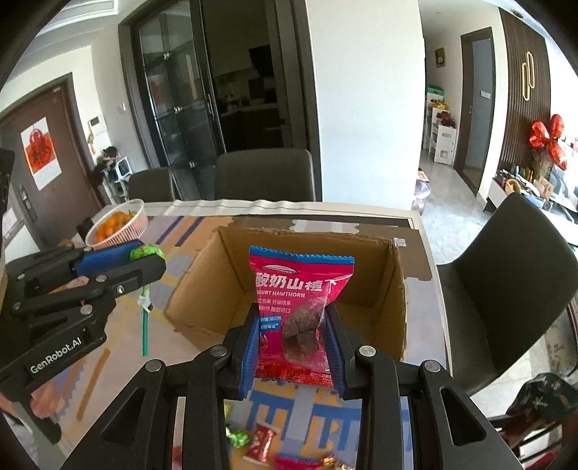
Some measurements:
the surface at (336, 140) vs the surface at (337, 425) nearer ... The surface at (337, 425).
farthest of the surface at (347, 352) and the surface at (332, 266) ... The surface at (332, 266).
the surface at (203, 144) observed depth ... 60.1 in.
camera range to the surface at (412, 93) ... 32.7 in.
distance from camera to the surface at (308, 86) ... 38.1 in.
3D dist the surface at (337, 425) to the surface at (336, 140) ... 50.4 in.
